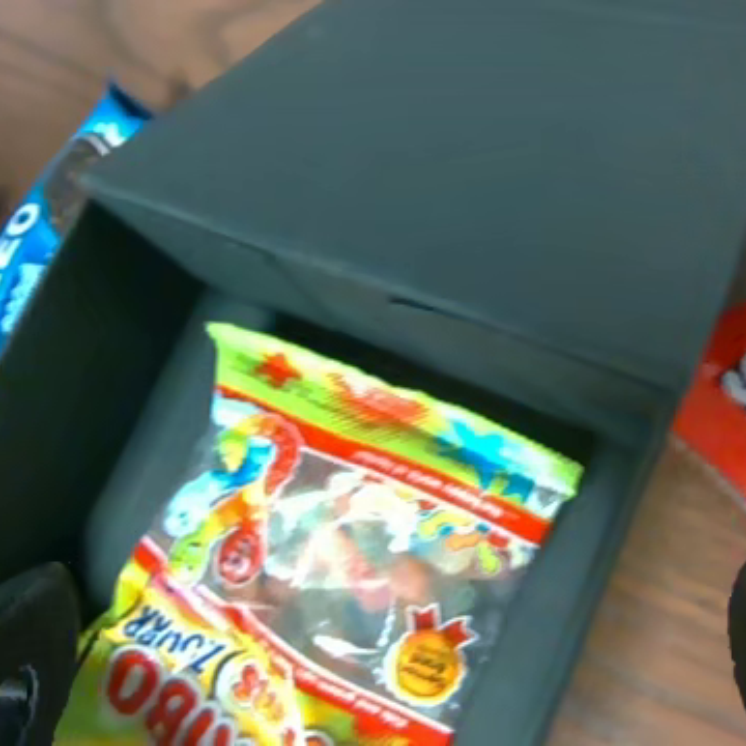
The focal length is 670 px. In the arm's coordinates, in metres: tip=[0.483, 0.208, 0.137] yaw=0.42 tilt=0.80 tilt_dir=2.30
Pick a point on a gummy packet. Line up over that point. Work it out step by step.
Gummy packet: at (347, 535)
Where the gripper would land: (516, 604)
Gap right in the picture ≈ -0.053 m
Gap up in the picture ≈ 0.021 m
Picture right, in the arm's axes = (cos(yaw), sin(yaw)) = (cos(0.42), sin(0.42)) = (0.913, 0.408)
Picture up, in the arm's axes = (-sin(yaw), cos(yaw)) = (-0.408, 0.913)
Move = gap right × picture right + gap up × picture up = -0.053 × (0.913, 0.408) + 0.021 × (-0.408, 0.913) = (-0.057, -0.002) m
Target = tip + move = (0.483, 0.208) + (-0.057, -0.002) = (0.426, 0.206) m
Length of the move = √((-0.057)² + (-0.002)²) = 0.057 m
Lined up before the move (within 0.02 m)? 0.057 ≥ 0.02, so no
